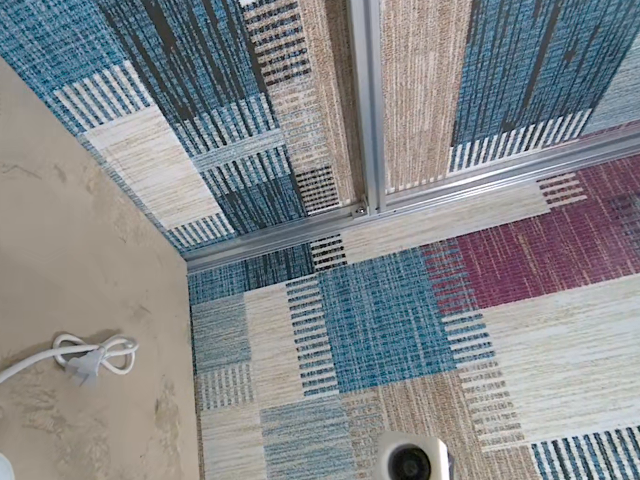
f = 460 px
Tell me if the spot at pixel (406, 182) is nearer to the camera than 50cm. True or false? false
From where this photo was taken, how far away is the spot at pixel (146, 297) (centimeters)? I'd say 65.3cm.
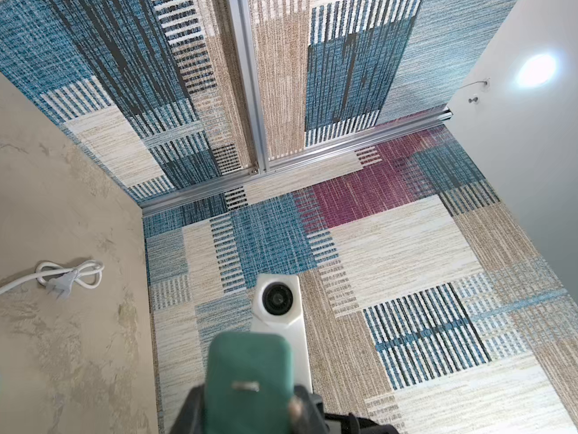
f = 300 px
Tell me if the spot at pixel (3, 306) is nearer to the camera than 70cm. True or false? true
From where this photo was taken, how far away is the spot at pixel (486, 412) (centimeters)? I'd say 67.9cm.
